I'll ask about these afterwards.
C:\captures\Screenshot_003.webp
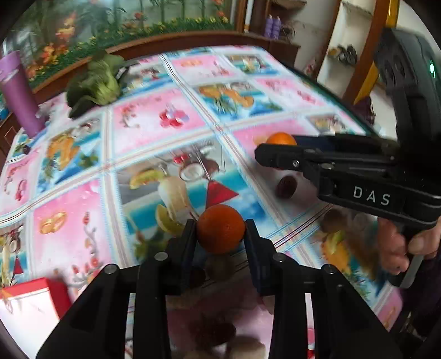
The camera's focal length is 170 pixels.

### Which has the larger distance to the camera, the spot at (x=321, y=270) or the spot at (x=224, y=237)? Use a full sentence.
Of the spot at (x=321, y=270) and the spot at (x=224, y=237), the one with the larger depth is the spot at (x=224, y=237).

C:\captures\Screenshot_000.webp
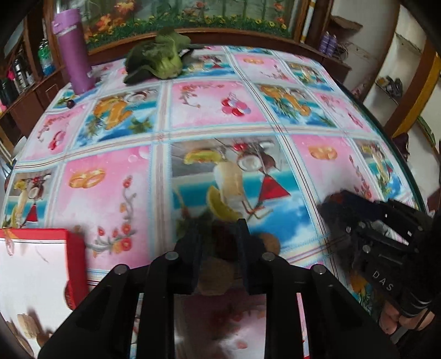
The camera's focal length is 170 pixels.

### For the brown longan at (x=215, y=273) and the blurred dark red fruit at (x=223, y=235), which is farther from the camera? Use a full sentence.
Of the two, the brown longan at (x=215, y=273) and the blurred dark red fruit at (x=223, y=235), the farther is the blurred dark red fruit.

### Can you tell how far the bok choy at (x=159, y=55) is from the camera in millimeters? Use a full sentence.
The depth at the bok choy at (x=159, y=55) is 208 millimetres.

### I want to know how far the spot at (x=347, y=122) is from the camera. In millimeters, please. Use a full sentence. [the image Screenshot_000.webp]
Judging by eye, the spot at (x=347, y=122) is 252 millimetres from the camera.

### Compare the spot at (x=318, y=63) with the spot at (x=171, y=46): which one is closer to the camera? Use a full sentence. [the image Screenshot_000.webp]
Weighing the spot at (x=318, y=63) against the spot at (x=171, y=46) for camera distance, the nearer is the spot at (x=171, y=46).

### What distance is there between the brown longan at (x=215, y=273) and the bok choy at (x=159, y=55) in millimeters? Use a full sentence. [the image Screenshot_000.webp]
A string stretched from the brown longan at (x=215, y=273) to the bok choy at (x=159, y=55) would measure 302 millimetres.

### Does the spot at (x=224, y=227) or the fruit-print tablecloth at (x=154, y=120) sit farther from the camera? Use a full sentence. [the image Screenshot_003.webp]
Measured from the camera, the farther of the spot at (x=224, y=227) and the fruit-print tablecloth at (x=154, y=120) is the fruit-print tablecloth at (x=154, y=120).

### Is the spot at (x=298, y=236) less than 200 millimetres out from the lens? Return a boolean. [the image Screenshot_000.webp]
true

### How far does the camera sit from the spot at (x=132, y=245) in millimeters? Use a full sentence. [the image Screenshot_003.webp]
The distance from the camera to the spot at (x=132, y=245) is 126 millimetres.

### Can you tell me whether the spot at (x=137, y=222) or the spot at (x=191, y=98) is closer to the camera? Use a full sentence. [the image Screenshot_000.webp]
Between the spot at (x=137, y=222) and the spot at (x=191, y=98), the one that comes first in depth is the spot at (x=137, y=222).

